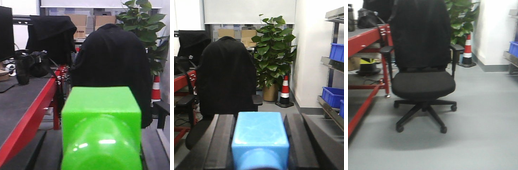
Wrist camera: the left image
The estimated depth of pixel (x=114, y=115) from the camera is 9 centimeters.
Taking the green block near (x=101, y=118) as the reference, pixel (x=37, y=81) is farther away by 145 centimeters.
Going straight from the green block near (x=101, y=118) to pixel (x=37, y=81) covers 148 centimeters.
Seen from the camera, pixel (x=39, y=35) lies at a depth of 193 centimeters.
